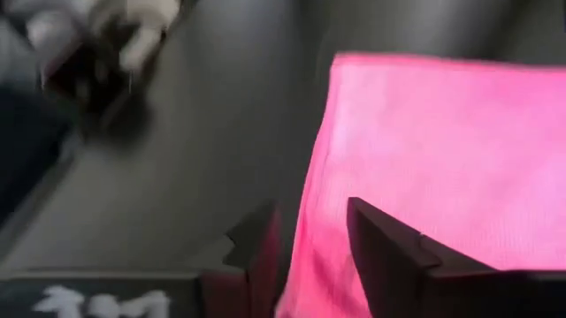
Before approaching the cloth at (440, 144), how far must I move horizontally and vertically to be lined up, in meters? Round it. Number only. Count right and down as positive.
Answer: [0.07, -0.01]
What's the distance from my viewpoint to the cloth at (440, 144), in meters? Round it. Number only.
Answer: 0.15
